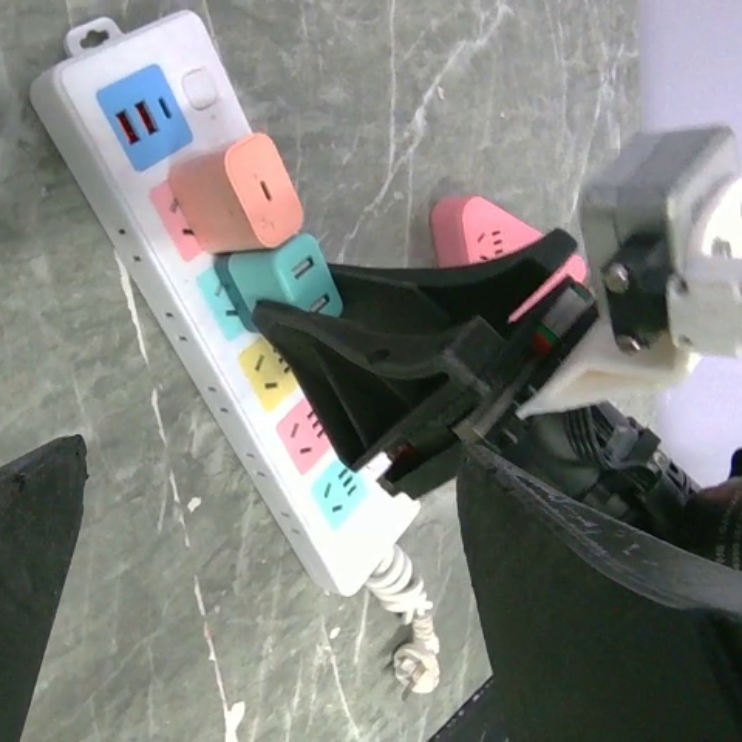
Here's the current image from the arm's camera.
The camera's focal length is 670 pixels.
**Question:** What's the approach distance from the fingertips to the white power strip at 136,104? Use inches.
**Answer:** 7.0 in

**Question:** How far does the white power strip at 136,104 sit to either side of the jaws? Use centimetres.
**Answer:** Left by 6.1 cm

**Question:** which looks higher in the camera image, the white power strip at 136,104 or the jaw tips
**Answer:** The white power strip at 136,104

